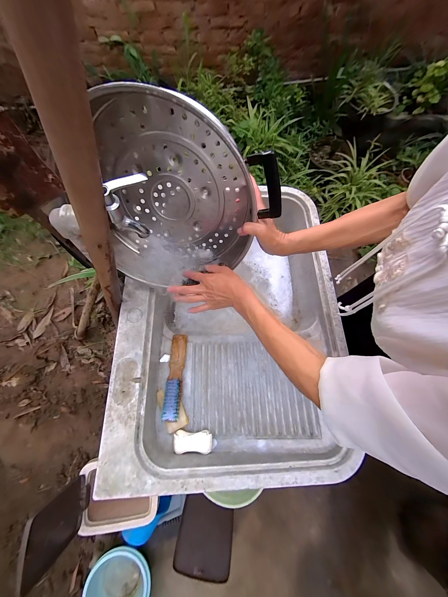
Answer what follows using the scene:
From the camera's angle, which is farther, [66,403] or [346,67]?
[346,67]

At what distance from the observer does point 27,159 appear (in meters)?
0.231

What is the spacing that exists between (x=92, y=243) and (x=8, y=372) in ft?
5.349

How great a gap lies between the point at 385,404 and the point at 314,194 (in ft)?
5.202

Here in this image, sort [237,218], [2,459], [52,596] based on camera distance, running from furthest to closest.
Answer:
[2,459] → [52,596] → [237,218]

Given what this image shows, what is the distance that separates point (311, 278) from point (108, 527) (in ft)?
3.682

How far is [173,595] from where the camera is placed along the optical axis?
0.954m

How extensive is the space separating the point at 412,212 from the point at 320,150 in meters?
1.648

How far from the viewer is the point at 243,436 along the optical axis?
0.488m

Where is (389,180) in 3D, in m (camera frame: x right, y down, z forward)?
(1.214, -0.864, 1.469)

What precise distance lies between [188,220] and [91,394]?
49.56 inches

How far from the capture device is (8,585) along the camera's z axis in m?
0.942

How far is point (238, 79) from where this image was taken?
1.394 m

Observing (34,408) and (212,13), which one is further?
(212,13)

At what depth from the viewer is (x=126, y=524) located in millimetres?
720

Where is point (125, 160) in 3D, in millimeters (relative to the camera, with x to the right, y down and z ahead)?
(-192, -271, 392)

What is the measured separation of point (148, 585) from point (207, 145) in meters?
1.714

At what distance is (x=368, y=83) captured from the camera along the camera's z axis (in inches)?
53.02

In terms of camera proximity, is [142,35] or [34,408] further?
[142,35]

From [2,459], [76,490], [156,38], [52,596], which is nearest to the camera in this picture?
[76,490]

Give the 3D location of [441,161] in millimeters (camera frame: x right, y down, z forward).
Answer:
(270, -170, 248)

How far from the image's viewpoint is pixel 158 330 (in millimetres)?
577

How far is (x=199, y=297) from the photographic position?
44.0 cm
